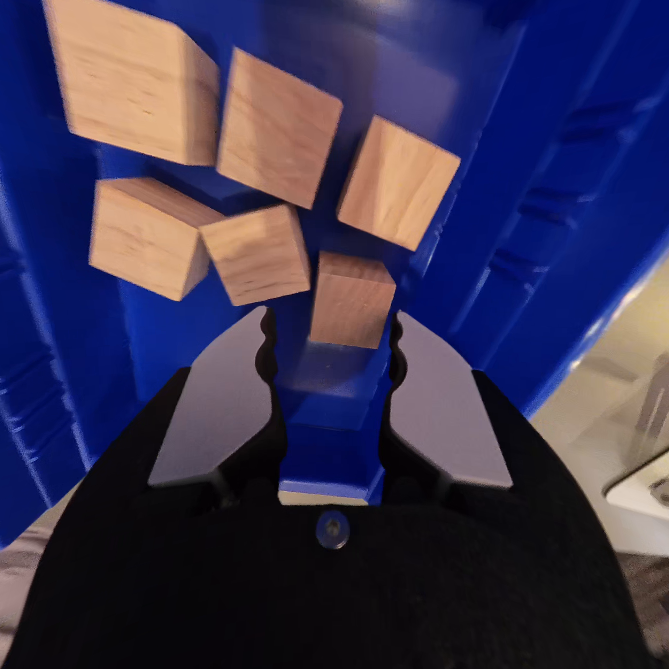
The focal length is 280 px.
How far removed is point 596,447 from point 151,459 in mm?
452

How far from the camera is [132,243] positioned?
0.123 m

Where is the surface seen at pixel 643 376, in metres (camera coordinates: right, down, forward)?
(0.302, 0.041, 0.274)

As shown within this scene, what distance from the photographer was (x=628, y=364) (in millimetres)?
223

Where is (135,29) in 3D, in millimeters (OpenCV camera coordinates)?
(-63, -97, 89)

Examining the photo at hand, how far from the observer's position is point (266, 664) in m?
0.036

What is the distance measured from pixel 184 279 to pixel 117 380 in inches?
4.39

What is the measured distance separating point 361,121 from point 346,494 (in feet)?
0.783

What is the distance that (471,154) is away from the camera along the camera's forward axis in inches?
5.63

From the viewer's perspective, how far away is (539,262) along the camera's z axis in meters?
0.101

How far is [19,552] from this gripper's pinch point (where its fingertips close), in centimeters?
47.9

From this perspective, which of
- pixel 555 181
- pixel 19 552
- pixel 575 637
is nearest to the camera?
pixel 575 637

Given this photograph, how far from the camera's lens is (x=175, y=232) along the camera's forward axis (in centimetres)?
12.1

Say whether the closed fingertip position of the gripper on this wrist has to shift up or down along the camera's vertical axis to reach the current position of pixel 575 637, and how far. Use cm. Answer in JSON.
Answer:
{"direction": "down", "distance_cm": 5.2}

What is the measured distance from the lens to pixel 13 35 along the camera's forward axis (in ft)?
0.311

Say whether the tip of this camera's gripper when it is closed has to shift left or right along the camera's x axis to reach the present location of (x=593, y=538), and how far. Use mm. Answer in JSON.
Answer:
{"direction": "right", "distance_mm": 48}

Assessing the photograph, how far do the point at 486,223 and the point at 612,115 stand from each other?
4.9 centimetres

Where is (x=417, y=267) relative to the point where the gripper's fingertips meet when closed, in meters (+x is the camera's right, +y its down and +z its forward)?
(0.052, -0.031, 0.030)

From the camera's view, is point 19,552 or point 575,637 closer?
point 575,637

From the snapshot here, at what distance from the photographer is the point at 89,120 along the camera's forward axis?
0.328ft

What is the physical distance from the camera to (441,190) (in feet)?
0.383

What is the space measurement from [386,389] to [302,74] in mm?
186

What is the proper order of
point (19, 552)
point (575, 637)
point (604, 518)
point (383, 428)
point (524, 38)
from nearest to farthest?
point (575, 637) < point (383, 428) < point (524, 38) < point (19, 552) < point (604, 518)

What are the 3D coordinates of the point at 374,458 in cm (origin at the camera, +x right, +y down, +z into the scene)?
(3.0, 9.4, 21.1)

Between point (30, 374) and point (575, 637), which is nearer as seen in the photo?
point (575, 637)

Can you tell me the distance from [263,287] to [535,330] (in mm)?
113
